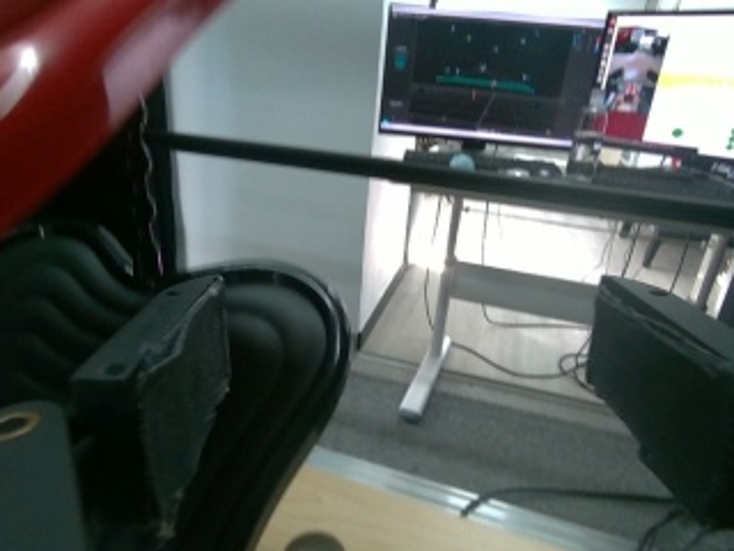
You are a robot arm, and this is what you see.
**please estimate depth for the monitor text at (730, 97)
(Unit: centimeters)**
Looks like 128.1 centimeters.

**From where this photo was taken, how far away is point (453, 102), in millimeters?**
It's roughly 1523 millimeters from the lens.

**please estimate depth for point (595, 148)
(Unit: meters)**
Roughly 1.450 meters.

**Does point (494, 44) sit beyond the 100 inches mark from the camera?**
No.

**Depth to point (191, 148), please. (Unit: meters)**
Somewhere near 1.127 meters.

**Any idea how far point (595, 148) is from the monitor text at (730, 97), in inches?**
13.2 inches

